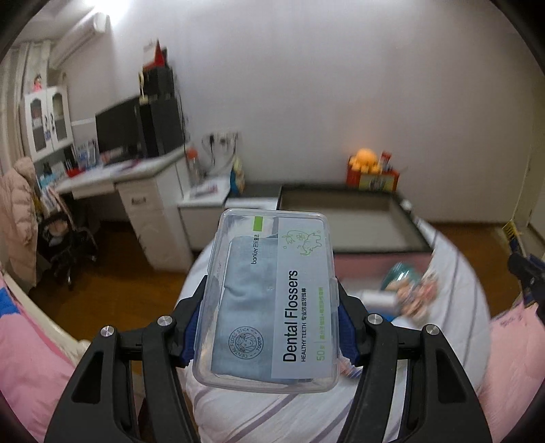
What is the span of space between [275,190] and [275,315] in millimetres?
1302

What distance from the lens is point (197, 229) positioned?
1.305m

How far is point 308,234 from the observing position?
10.2cm

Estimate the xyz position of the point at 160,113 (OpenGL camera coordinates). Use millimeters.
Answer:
(-632, 652, -994)

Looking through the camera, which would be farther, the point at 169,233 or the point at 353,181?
the point at 353,181

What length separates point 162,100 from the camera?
98.8 centimetres

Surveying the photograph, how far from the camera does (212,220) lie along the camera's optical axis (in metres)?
1.253

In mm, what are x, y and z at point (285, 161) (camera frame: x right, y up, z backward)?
(127, 435, -1410)

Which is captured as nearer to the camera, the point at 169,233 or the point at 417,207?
the point at 169,233

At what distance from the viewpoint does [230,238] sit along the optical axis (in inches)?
4.01

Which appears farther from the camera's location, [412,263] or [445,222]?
[445,222]

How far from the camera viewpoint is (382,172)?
120.3cm

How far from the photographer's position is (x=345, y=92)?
3.639 ft

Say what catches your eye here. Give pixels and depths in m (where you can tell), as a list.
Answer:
- white striped sheet (453, 273)
- clear plastic dental flosser box (269, 300)
- large shallow dark-rimmed tray (405, 218): 0.377 m

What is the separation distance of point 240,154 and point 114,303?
1358 millimetres

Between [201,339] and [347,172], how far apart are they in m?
1.466

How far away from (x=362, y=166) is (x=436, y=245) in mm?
959

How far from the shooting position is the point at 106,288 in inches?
45.65
